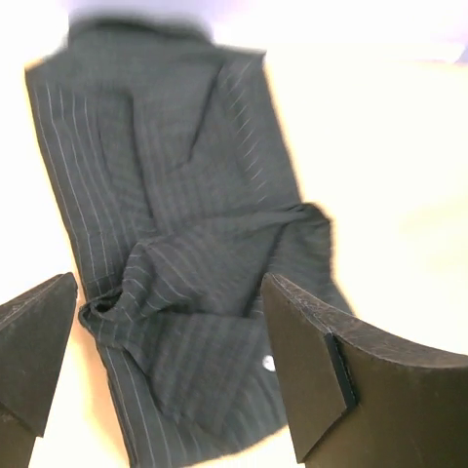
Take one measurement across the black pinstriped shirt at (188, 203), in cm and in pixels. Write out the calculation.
Physical span ≈ 41.9 cm
Edge pixels: (147, 25), (245, 447)
Span in the image = √((245 - 147)² + (447 - 25)²) = 433 px
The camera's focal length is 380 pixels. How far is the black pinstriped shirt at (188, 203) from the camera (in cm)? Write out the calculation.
Distance = focal length · physical span / span in the image = 380 · 41.9 / 433 = 36.8 cm
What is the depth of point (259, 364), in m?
0.317
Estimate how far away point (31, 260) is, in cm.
33.3
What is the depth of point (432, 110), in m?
0.593
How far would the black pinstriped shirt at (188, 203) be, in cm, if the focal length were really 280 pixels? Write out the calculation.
Distance = focal length · physical span / span in the image = 280 · 41.9 / 433 = 27.1 cm
